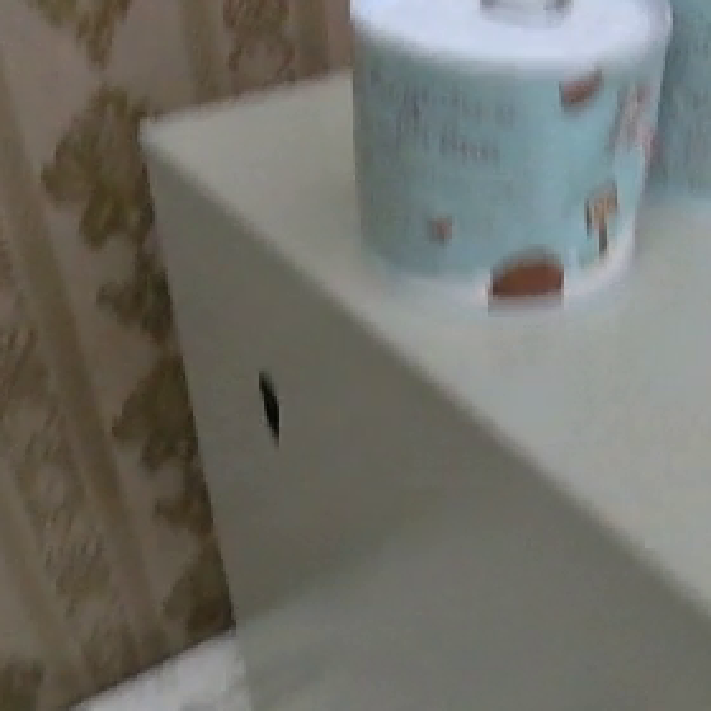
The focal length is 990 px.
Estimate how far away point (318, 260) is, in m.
0.262
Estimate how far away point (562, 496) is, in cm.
20.3
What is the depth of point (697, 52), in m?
0.256
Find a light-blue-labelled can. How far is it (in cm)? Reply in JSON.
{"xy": [506, 62], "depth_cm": 20.4}
